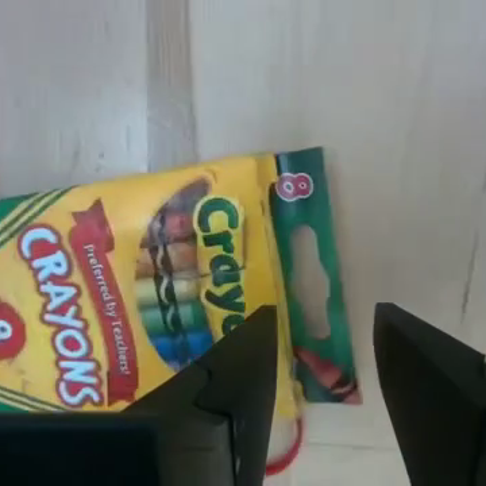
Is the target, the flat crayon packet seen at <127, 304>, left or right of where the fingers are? left
